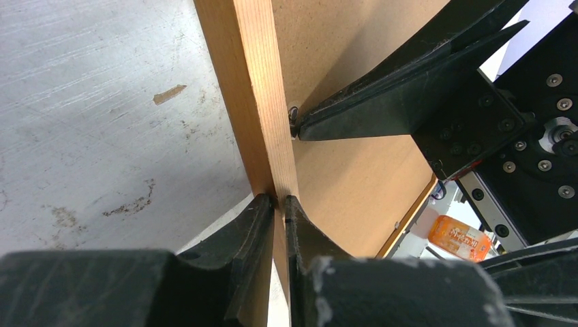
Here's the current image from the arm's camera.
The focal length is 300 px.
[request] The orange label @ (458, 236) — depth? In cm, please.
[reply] 84.2
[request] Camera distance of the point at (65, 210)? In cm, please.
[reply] 9.0
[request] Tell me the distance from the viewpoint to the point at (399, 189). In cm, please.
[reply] 35.4
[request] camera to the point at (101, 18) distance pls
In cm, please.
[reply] 7.7
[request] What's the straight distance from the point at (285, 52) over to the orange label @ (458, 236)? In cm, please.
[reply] 90.5
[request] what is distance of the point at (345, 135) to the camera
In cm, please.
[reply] 15.1
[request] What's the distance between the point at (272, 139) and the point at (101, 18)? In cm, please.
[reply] 6.9
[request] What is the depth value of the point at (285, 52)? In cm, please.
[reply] 12.6
